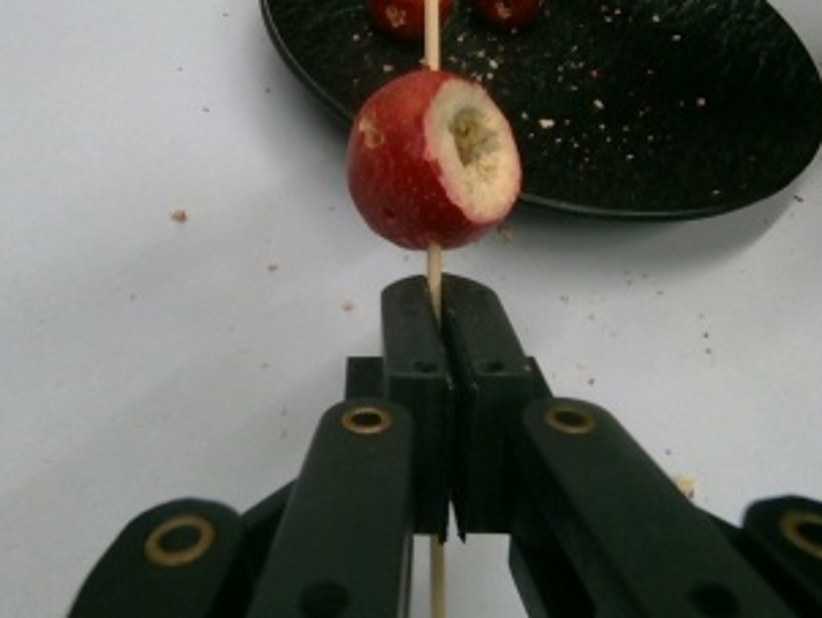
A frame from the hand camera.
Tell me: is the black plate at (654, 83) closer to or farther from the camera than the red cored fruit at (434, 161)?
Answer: Farther
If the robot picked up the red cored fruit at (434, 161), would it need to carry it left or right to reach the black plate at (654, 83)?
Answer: Right
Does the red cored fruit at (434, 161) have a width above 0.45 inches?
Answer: Yes
